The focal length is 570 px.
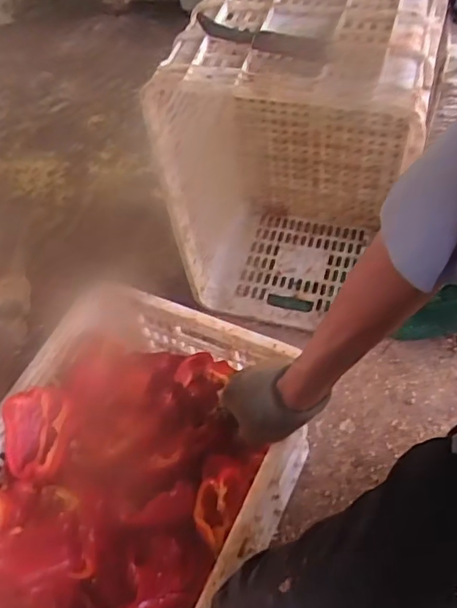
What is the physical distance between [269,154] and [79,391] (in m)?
0.634

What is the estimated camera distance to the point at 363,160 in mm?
1100

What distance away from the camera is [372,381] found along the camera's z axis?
3.387ft

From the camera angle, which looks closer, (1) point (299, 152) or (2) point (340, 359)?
(2) point (340, 359)

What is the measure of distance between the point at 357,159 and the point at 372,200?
97mm

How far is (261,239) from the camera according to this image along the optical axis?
124.1 cm

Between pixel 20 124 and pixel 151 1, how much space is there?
19.13 inches

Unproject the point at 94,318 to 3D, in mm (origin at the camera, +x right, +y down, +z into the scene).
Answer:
(-199, 22, 850)

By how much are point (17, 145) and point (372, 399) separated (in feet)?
3.536

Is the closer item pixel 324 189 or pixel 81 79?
pixel 324 189

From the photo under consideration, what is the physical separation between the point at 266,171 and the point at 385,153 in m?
0.247

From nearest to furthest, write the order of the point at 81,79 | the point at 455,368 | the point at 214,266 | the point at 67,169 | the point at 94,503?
the point at 94,503, the point at 455,368, the point at 214,266, the point at 67,169, the point at 81,79

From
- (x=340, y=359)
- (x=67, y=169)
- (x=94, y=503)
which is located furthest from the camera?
(x=67, y=169)

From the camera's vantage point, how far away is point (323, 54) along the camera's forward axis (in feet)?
2.302

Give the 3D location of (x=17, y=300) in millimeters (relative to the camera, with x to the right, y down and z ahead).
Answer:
(-387, -6, 1061)

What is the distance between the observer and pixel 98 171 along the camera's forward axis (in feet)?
4.587

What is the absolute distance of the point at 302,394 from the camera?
633 mm

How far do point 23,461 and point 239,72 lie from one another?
1.857 feet

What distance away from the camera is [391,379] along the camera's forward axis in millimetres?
1034

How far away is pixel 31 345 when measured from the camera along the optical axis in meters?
1.143

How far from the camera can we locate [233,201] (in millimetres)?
1243

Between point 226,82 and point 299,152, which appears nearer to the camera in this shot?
point 226,82

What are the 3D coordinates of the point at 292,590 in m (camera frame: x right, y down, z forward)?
(0.043, 0.194, 0.383)
